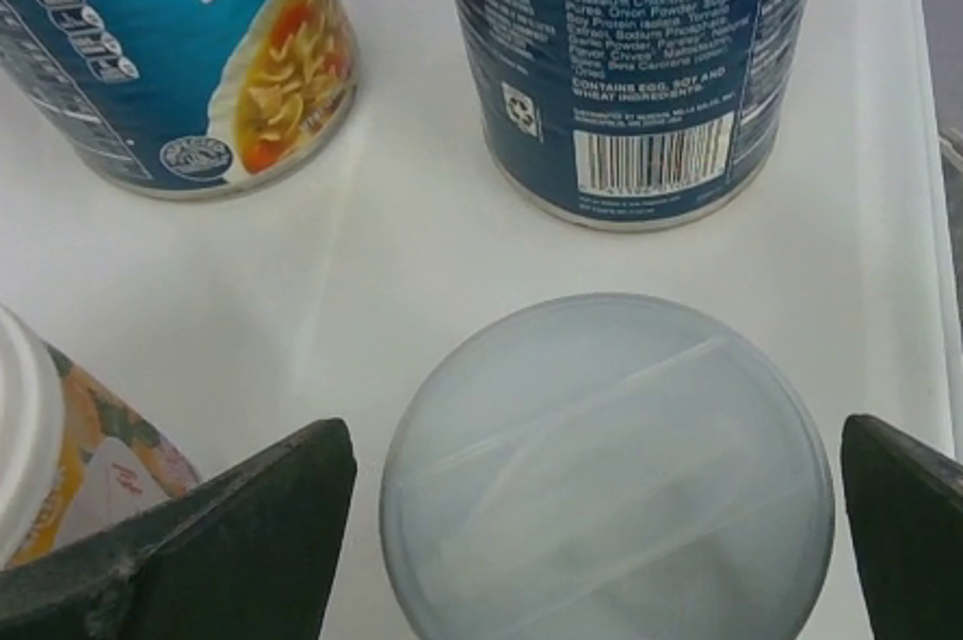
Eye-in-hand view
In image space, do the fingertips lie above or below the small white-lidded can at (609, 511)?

above

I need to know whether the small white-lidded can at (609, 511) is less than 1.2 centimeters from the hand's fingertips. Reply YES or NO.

NO

